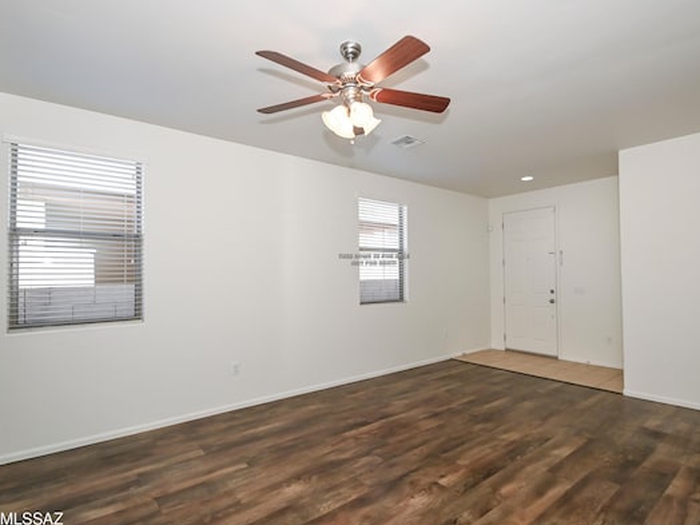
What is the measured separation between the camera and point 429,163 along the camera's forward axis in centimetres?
449

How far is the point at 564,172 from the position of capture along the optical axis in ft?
15.9

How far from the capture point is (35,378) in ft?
9.92

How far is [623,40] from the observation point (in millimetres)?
2071

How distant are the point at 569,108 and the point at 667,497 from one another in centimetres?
279

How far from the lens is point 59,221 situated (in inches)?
124

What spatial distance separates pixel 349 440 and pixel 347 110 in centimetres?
253

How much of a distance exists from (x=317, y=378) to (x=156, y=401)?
166cm

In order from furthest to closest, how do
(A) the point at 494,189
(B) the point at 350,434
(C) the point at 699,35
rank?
(A) the point at 494,189 > (B) the point at 350,434 > (C) the point at 699,35

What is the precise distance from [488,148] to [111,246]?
3.72m

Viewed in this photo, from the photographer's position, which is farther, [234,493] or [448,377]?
[448,377]

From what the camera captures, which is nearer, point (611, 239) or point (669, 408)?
point (669, 408)

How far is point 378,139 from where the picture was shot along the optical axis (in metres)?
3.73

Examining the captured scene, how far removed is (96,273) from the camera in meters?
3.32

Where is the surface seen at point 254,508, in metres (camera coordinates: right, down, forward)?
(-0.55, 1.45, 2.27)

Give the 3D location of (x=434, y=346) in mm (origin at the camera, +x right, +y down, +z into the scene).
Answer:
(1303, 1277, 5654)

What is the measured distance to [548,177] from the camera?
16.6 ft

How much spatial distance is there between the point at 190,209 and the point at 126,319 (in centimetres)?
113

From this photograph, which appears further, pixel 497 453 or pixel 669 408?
pixel 669 408

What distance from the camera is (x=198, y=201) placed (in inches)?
147

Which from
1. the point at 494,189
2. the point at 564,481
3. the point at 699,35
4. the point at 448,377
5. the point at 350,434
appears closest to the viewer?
the point at 699,35

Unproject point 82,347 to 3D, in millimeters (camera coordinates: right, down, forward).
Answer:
(-2146, 688, 3193)

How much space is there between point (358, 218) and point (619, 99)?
297 centimetres
